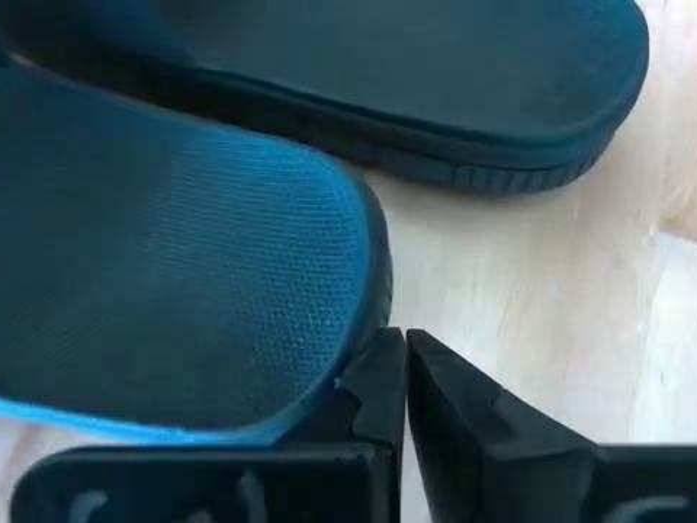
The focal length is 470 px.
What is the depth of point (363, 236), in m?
0.106
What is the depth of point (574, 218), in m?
0.145
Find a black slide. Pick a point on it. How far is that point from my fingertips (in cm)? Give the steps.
Where the fingertips would meet: at (404, 348), depth ≈ 11.0 cm
Black slide: at (143, 285), depth ≈ 10.9 cm
Forward = object depth - fingertip depth = 10.9 - 11.0 = -0.1 cm
Right of the fingertips ≈ -6.1 cm
Down from the fingertips ≈ -1.5 cm
Distance = √(forward² + right² + down²) = √((-0.1)² + (-6.1)² + (-1.5)²) = 6.3 cm
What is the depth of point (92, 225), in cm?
11.5
